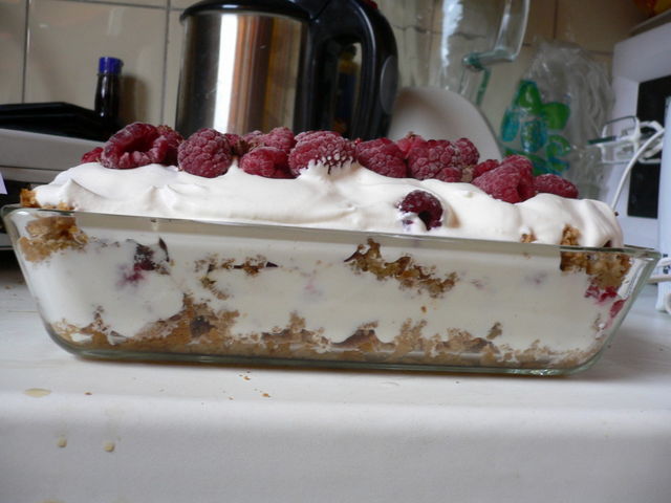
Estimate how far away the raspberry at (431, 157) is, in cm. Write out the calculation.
Endpoints: (407, 159), (462, 160)
Actual size ≈ 2.4 cm
Size in pixels = sqrt((462 - 407)^2 + (160 - 159)^2) = 55 px
Focal length ≈ 680 px
Depth = focal length * actual size / size in pixels = 680 * 2.4 / 55 = 29.7 cm
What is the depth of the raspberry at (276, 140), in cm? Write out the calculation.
Endpoints: (260, 140), (295, 140)
Actual size ≈ 1.6 cm
Size in pixels = 295 - 260 = 35 px
Depth = focal length * actual size / size in pixels = 680 * 1.6 / 35 = 31.1 cm
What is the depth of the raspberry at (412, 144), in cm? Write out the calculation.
Endpoints: (403, 156), (423, 138)
Actual size ≈ 1.3 cm
Size in pixels = sqrt((423 - 403)^2 + (156 - 138)^2) = 27 px
Depth = focal length * actual size / size in pixels = 680 * 1.3 / 27 = 32.7 cm
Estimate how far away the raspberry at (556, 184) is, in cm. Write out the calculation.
Endpoints: (534, 181), (577, 189)
Actual size ≈ 2.0 cm
Size in pixels = sqrt((577 - 534)^2 + (189 - 181)^2) = 44 px
Depth = focal length * actual size / size in pixels = 680 * 2.0 / 44 = 30.9 cm
